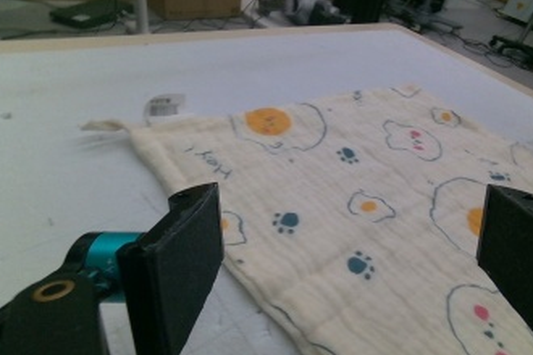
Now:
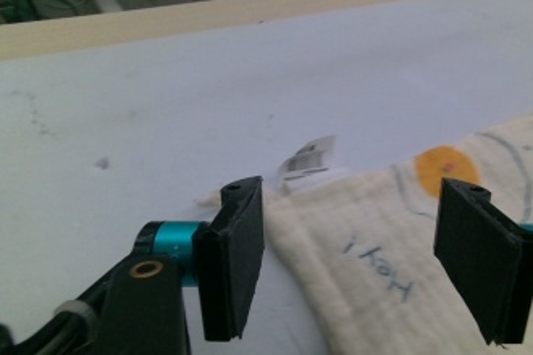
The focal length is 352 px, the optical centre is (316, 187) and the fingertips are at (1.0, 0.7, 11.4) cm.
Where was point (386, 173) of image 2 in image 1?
[223, 118]
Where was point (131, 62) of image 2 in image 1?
[36, 64]
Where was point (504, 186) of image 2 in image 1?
[308, 128]
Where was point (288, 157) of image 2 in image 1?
[148, 102]
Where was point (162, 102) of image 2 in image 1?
[59, 84]
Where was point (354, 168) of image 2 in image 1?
[199, 114]
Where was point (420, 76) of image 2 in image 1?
[261, 73]
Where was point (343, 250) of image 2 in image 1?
[184, 151]
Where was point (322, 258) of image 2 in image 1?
[169, 156]
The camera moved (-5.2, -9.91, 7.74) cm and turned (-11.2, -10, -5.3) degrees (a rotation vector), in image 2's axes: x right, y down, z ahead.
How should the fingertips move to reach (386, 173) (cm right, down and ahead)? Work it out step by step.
Match in image 1: (223, 118)
Lens distortion: small
Without the rotation = (223, 118) rotated by (11.2, 10, 5.3) degrees = (293, 40)
Shift in y = 40 − 173 = -133 px
Pixels from centre = 40 − 187 = -147 px
Depth = (focal length × move down − pixels from centre × move ahead) / shift = (352 × (-9.91) − (-147) × 7.74) / (-133) = (-3488.32 − (-1137.78)) / (-133) = -2350.54 / (-133) = 17.7 cm
Right of the camera = (x − centre x) × depth / focal length = (386 − 316) × 17.7 / 352 = 3.5 cm
Down from the camera = (y − centre y) × depth / focal length = (173 − 187) × 17.7 / 352 = -0.7 cm
From the fingertips = (right, down, depth) − fingertips = (3.5, -0.7, 17.7) − (1.0, 0.7, 11.4) = (2.5, -1.4, 6.3) cm
Between the fingers? no
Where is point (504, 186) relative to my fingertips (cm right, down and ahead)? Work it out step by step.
Match in image 1: (308, 128)
Lens distortion: small
Without the rotation = (308, 128) rotated by (11.2, 10, 5.3) degrees = (380, 55)
Shift in y = 55 − 186 = -131 px
Pixels from centre = 55 − 187 = -132 px
Depth = (focal length × move down − pixels from centre × move ahead) / shift = (352 × (-9.91) − (-132) × 7.74) / (-131) = (-3488.32 − (-1021.68)) / (-131) = -2466.64 / (-131) = 18.8 cm
Right of the camera = (x − centre x) × depth / focal length = (504 − 316) × 18.8 / 352 = 10.0 cm
Down from the camera = (y − centre y) × depth / focal length = (186 − 187) × 18.8 / 352 = -0.1 cm
From the fingertips = (right, down, depth) − fingertips = (10.0, -0.1, 18.8) − (1.0, 0.7, 11.4) = (9.0, -0.8, 7.4) cm
Between the fingers? no
